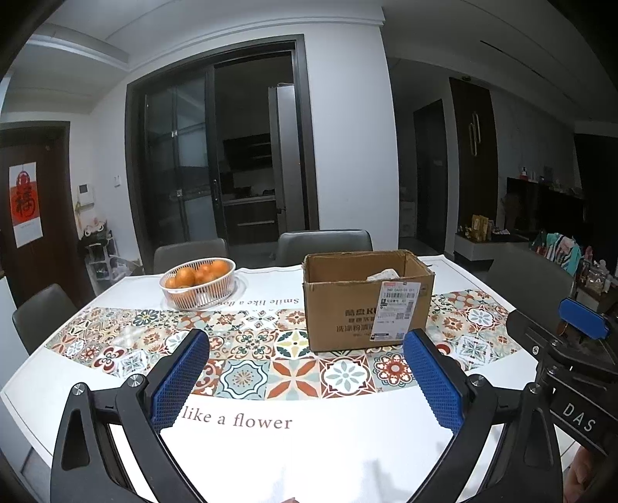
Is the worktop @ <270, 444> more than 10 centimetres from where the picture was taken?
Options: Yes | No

Yes

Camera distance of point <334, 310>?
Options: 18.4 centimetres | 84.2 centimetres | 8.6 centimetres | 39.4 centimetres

39.4 centimetres

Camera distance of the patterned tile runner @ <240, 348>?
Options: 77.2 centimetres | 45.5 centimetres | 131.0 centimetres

45.5 centimetres

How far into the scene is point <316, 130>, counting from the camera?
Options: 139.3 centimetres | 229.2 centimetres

139.3 centimetres

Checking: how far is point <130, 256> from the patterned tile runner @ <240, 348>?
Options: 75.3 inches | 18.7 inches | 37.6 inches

75.3 inches

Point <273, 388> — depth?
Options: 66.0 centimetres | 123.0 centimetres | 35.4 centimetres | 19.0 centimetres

35.4 centimetres

